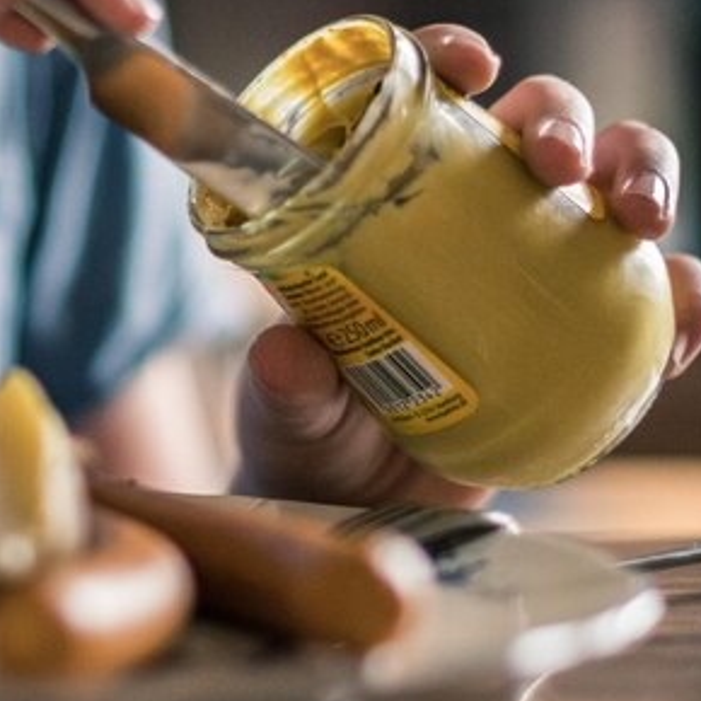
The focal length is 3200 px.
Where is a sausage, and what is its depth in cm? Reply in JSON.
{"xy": [281, 564], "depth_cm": 58.5}
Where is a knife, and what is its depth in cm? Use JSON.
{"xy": [155, 93], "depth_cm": 69.9}
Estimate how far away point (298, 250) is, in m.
0.684
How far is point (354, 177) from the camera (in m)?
0.680
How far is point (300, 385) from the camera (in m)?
0.779
